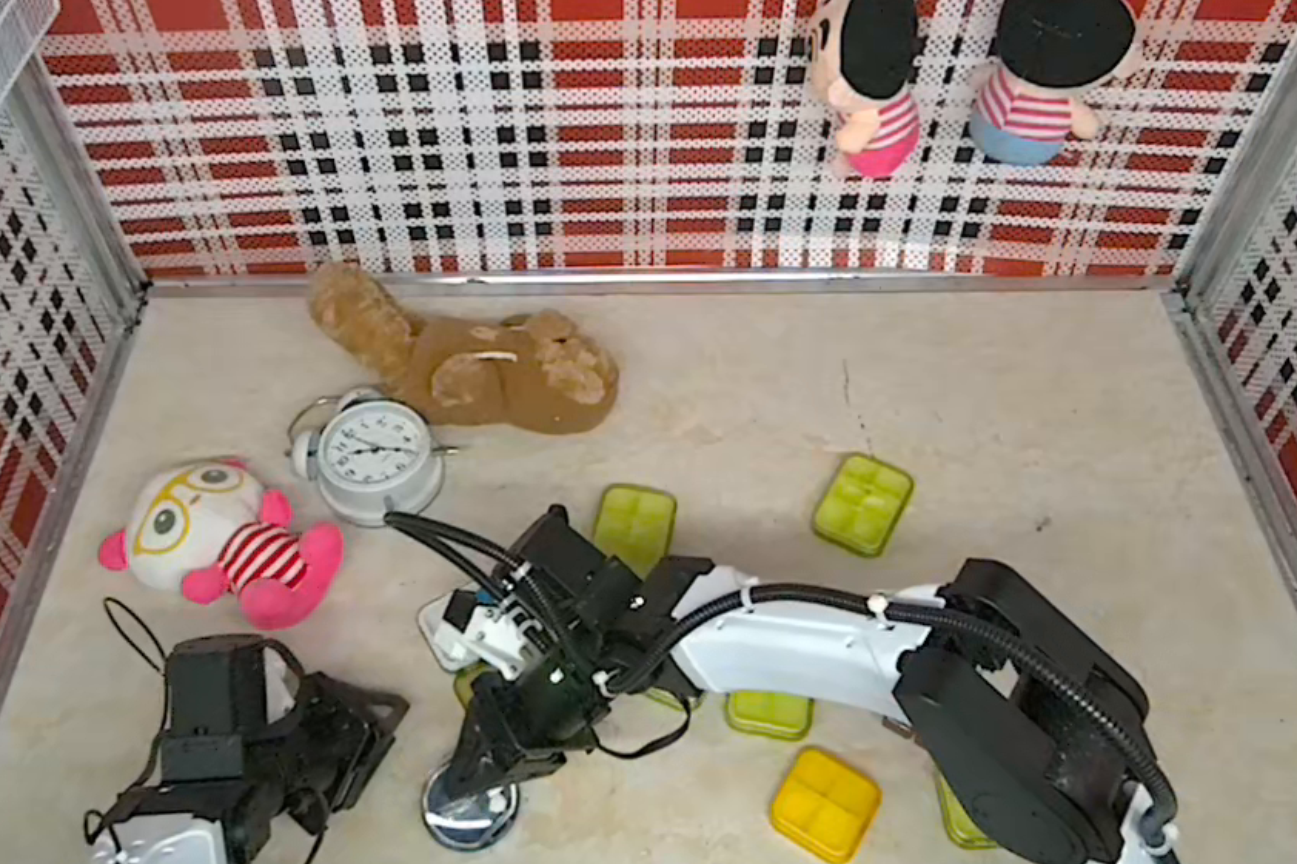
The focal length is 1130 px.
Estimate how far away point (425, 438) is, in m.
1.056
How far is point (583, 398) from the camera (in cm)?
102.2
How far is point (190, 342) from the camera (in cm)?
121.1
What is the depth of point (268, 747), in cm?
75.6
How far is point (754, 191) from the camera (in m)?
1.220
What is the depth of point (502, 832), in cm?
85.1
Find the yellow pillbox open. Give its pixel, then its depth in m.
(824, 807), 0.865 m
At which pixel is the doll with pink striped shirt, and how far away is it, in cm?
(866, 59), 97.3 cm
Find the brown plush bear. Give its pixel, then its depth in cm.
(532, 371), 103.5 cm
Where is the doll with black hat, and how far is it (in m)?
(1060, 34), 0.946 m
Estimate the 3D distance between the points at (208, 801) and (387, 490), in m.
0.401
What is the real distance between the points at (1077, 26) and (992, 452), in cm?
39.9
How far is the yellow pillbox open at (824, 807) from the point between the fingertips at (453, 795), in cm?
28.3
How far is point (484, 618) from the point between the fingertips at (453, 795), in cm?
13.3
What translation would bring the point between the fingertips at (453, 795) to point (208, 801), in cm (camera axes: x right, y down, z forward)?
-11.3, -6.4, -19.0
